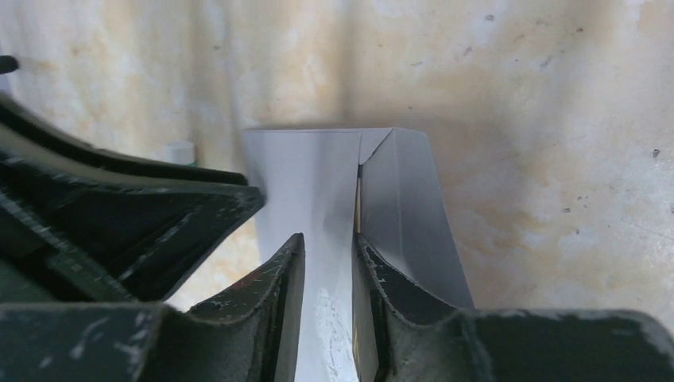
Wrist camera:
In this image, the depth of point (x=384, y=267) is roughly 103 millimeters.
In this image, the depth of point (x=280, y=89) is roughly 181 millimeters.
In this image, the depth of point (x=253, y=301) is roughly 77 millimeters.
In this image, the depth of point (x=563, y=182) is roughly 117 millimeters.
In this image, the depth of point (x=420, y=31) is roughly 132 millimeters.
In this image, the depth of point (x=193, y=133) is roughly 238 millimeters.
